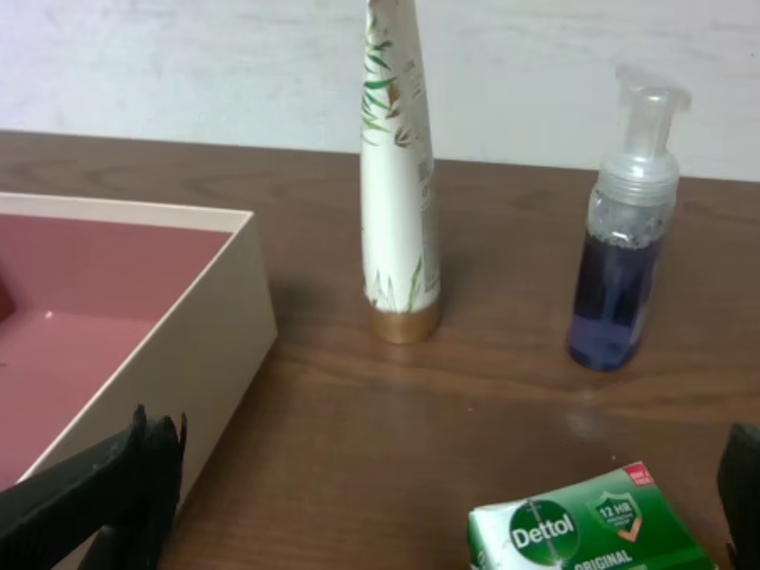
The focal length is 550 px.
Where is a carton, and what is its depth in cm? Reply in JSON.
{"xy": [589, 528], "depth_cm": 19.5}
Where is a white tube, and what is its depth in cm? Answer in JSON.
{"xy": [395, 167], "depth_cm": 28.7}
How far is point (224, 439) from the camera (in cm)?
28.9
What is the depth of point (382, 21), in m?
0.245
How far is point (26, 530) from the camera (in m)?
0.062
